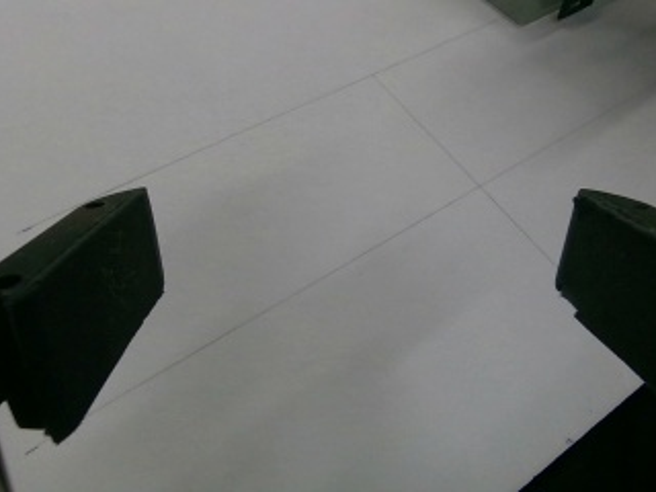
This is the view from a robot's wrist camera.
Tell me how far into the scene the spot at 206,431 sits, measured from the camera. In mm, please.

164 millimetres

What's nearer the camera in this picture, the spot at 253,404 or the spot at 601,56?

The spot at 253,404

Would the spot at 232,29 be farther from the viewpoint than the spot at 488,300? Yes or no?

Yes

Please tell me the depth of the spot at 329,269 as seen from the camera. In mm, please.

197 millimetres

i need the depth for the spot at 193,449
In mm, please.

161 millimetres

